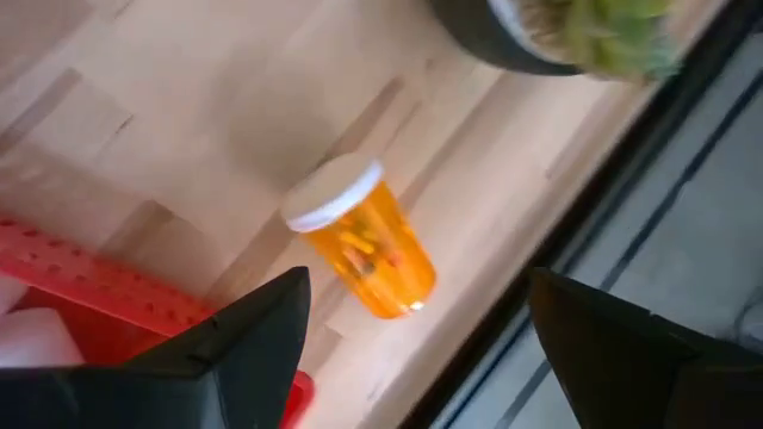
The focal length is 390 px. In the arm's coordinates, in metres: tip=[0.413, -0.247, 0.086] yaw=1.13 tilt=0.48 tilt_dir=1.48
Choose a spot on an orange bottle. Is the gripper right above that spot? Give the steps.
Orange bottle: at (340, 209)
Spot straight below the gripper: (362, 238)
Error right in the image: about -0.010 m
Error up in the image: about 0.013 m
Image right, in the arm's axes = (cos(yaw), sin(yaw)) = (cos(1.13), sin(1.13)) = (0.427, 0.904)
Image up, in the arm's axes = (-sin(yaw), cos(yaw)) = (-0.904, 0.427)
Move = error right * image right + error up * image up = -0.010 * (0.427, 0.904) + 0.013 * (-0.904, 0.427) = (-0.016, -0.003) m
Goal = tip + move = (0.413, -0.247) + (-0.016, -0.003) = (0.397, -0.250) m
Distance to move = sqrt((-0.016)^2 + (-0.003)^2) = 0.016 m
Lined up (within 0.02 m)? 0.016 < 0.02, so yes
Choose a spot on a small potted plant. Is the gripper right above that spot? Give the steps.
Small potted plant: at (600, 37)
Spot straight below the gripper: (362, 238)
Error right in the image: about 0.068 m
Error up in the image: about 0.072 m
Image right, in the arm's axes = (cos(yaw), sin(yaw)) = (cos(1.13), sin(1.13)) = (0.427, 0.904)
Image up, in the arm's axes = (-sin(yaw), cos(yaw)) = (-0.904, 0.427)
Move = error right * image right + error up * image up = 0.068 * (0.427, 0.904) + 0.072 * (-0.904, 0.427) = (-0.036, 0.092) m
Goal = tip + move = (0.413, -0.247) + (-0.036, 0.092) = (0.377, -0.155) m
Distance to move = sqrt((-0.036)^2 + 0.092^2) = 0.099 m
Lined up (within 0.02 m)? 0.099 >= 0.02, so no
